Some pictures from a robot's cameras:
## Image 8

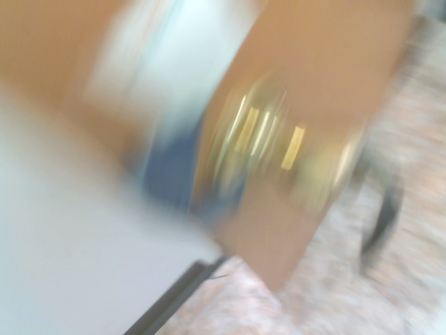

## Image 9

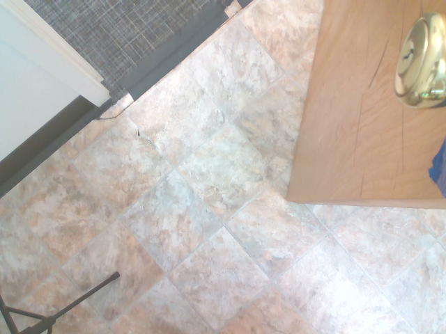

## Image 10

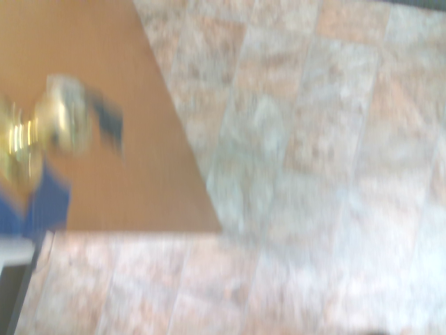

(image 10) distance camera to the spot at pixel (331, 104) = 1.267 m.
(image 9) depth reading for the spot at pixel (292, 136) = 1.169 m.
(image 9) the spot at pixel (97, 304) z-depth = 1.142 m.
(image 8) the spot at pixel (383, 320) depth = 1.037 m.
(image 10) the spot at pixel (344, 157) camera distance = 1.239 m.
